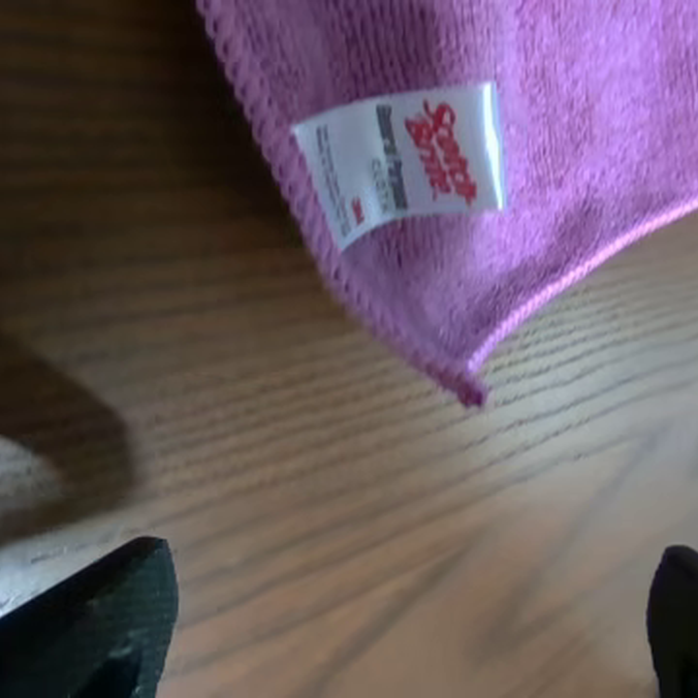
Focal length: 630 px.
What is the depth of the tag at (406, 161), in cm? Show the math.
Real span ≈ 1.9 cm
Edge pixels: (389, 95), (420, 213)
Apparent span = √((420 − 389)² + (213 − 95)²) = 122 px
Distance = focal length × real span ÷ apparent span = 630 × 1.9 ÷ 122 = 9.8 cm
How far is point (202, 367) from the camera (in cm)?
10.6
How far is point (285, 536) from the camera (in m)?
0.129
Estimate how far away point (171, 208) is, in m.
0.095
